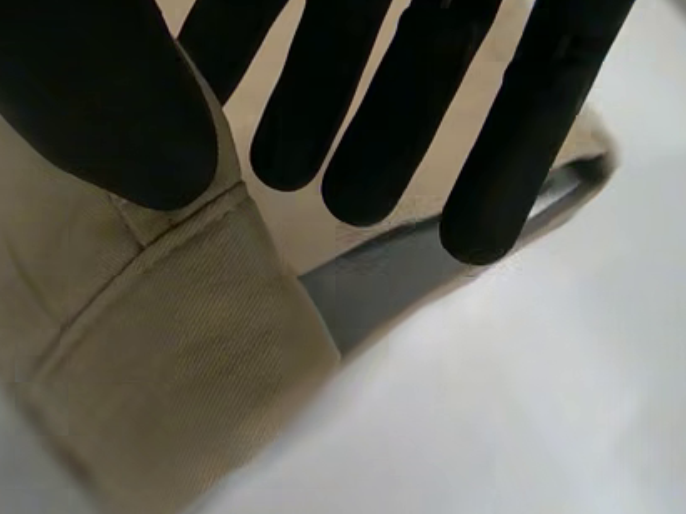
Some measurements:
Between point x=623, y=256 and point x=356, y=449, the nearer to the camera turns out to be point x=356, y=449.
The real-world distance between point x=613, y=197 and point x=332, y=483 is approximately 273 millimeters.
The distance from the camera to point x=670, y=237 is 416 millimeters.
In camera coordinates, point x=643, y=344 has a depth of 343 millimeters.
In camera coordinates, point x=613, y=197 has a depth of 404 millimeters.
